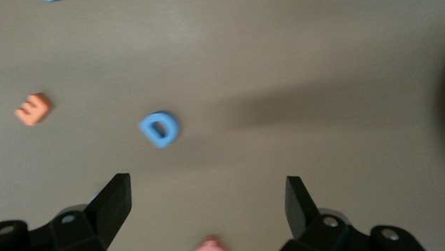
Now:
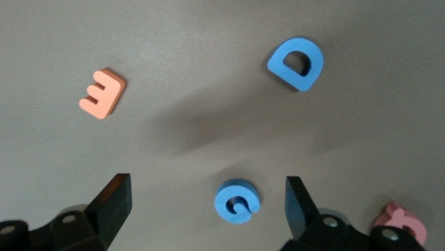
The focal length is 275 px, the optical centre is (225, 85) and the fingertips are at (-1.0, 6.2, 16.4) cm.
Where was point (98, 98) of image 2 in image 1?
[28, 112]
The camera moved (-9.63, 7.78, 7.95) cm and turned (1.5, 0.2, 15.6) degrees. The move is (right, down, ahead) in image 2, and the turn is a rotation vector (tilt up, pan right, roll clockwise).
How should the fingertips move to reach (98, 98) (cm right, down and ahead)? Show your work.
Same point in image 1: (28, 112)
Lens distortion: small
With the camera's turn undone = (28, 112) rotated by (-1.5, -0.2, -15.6) degrees = (41, 172)
Shift in y = 172 - 98 = 74 px
Pixels from centre = 172 - 85 = 87 px
Depth = (focal length × move down - pixels from centre × move ahead) / shift = (275 × 7.78 - 87 × 7.95) / 74 = (2139.5 - 691.65) / 74 = 1447.85 / 74 = 19.6 cm
Right of the camera = (x - centre x) × depth / focal length = (98 - 225) × 19.6 / 275 = -9.1 cm
Down from the camera = (y - centre y) × depth / focal length = (98 - 85) × 19.6 / 275 = 0.9 cm
Offset = (right, down, depth) - fingertips = (-9.1, 0.9, 19.6) - (-1.0, 6.2, 16.4) = (-8.1, -5.3, 3.2) cm
Between the fingers? no
